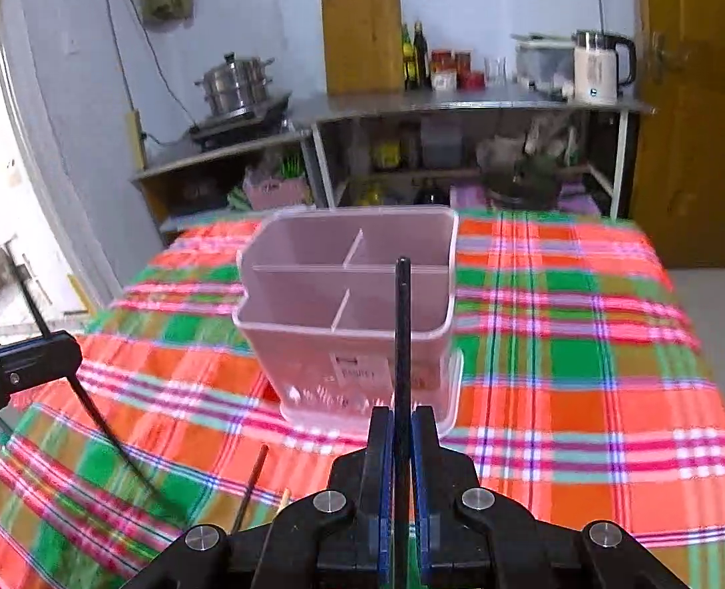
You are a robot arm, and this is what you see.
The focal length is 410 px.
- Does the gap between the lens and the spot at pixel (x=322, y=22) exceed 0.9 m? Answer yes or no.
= Yes
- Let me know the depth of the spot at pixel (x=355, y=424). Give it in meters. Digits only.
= 0.312
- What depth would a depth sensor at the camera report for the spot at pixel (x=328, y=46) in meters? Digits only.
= 1.443
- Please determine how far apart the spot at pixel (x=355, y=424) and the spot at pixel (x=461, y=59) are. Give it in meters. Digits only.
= 1.529
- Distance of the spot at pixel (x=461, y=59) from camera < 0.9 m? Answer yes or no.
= No
